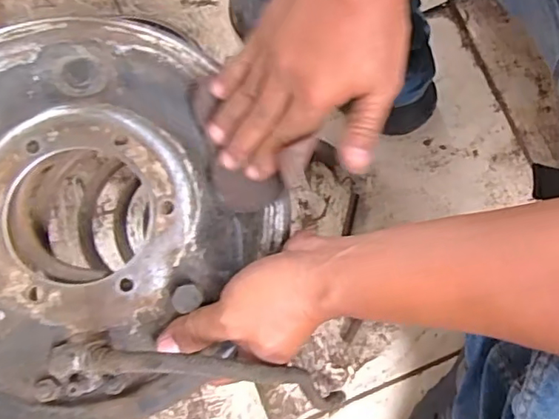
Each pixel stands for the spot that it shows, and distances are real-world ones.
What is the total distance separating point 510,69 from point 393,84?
414mm

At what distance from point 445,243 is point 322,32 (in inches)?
5.48

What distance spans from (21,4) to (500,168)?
657mm

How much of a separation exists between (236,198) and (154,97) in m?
0.098

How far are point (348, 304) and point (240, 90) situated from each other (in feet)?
0.510

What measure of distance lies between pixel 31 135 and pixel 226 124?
0.435ft

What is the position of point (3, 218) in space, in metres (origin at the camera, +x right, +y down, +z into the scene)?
(-0.178, 0.005, 0.407)

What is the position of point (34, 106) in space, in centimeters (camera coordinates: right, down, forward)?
(-16.6, -7.2, 42.1)

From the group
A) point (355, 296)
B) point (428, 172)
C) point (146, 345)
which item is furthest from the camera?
point (428, 172)

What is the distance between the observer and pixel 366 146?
1.123 ft

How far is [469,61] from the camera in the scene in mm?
685

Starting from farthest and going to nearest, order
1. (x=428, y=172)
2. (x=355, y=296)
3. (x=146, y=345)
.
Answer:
1. (x=428, y=172)
2. (x=146, y=345)
3. (x=355, y=296)

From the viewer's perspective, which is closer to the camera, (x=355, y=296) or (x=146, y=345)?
(x=355, y=296)

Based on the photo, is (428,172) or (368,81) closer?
(368,81)

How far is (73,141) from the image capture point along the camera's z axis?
0.409 meters

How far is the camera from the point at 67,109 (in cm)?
41.4

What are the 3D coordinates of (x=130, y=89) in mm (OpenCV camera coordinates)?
(-103, -87, 420)

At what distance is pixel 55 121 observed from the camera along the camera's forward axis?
1.354 ft

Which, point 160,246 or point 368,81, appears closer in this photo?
point 368,81

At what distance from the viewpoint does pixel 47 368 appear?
15.40 inches

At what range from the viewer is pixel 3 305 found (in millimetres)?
398

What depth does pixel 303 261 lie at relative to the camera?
1.152 feet

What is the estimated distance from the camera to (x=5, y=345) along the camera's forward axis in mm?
396
